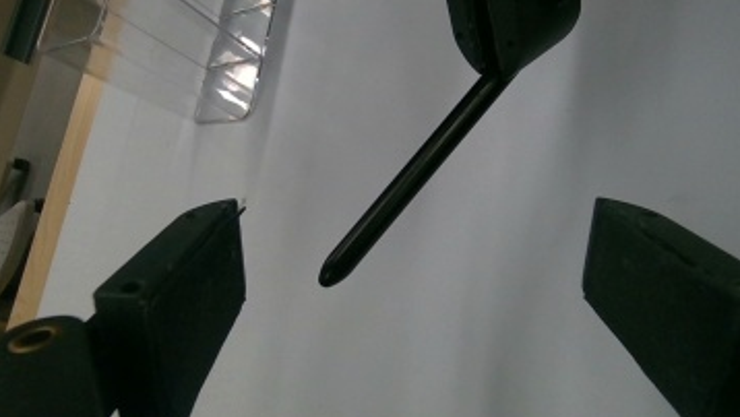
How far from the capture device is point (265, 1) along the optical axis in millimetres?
293

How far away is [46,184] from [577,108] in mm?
1981

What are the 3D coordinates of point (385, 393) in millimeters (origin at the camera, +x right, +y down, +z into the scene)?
(7, 82, 201)

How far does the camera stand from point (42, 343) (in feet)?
0.20

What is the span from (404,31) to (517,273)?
0.463 ft

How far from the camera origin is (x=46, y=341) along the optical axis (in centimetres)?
6.2

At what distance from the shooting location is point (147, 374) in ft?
0.22

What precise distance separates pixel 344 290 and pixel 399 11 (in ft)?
0.51

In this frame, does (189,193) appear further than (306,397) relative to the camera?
Yes

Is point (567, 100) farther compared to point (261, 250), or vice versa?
point (261, 250)

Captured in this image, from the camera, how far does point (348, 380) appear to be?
21.1 cm

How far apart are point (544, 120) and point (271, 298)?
0.538 ft

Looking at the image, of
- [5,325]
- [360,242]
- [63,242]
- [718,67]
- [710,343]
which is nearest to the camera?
[710,343]

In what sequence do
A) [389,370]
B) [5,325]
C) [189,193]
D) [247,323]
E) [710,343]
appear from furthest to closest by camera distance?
[5,325], [189,193], [247,323], [389,370], [710,343]

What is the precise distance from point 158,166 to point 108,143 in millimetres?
77

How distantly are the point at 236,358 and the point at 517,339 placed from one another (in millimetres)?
153

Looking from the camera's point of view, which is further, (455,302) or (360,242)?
(455,302)

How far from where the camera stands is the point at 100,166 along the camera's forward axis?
366 millimetres

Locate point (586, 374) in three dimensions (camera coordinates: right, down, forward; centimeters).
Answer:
(7.8, 6.0, 16.3)

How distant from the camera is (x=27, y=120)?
1.89 m

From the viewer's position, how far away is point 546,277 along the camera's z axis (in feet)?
0.58

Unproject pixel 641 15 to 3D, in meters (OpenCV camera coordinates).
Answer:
(0.111, -0.079, 0.180)

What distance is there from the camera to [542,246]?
180mm
